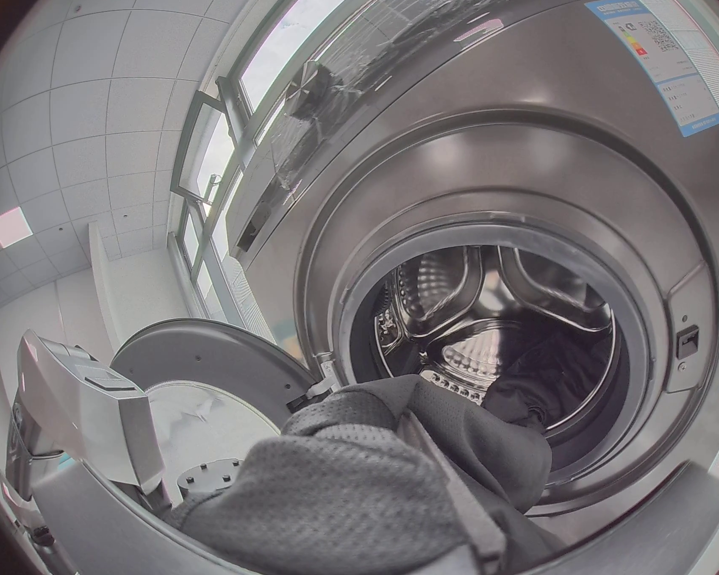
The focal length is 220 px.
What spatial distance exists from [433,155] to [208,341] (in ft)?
1.072

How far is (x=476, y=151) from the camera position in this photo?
12.1 cm

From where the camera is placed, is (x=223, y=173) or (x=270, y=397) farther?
(x=223, y=173)

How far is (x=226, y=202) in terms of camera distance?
6.053 ft

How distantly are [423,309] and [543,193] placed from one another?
1.394 feet

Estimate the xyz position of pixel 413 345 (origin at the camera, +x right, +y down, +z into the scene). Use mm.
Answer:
(134, 144, 530)

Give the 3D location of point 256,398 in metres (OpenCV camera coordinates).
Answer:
(-0.138, 0.145, 0.259)

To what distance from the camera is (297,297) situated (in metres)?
0.288

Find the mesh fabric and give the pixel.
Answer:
(352, 490)

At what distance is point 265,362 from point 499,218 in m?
0.297

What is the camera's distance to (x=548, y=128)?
0.086 m

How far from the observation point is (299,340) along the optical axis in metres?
0.314

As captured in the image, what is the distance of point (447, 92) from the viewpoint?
11.3 cm

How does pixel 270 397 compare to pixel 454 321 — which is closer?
pixel 270 397

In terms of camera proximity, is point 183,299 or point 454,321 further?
point 183,299

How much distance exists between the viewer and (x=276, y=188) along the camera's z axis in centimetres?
24.0

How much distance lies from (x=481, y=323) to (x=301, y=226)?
0.406m

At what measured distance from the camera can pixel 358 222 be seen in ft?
0.652

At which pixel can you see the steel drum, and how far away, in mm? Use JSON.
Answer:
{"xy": [471, 305], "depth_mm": 426}
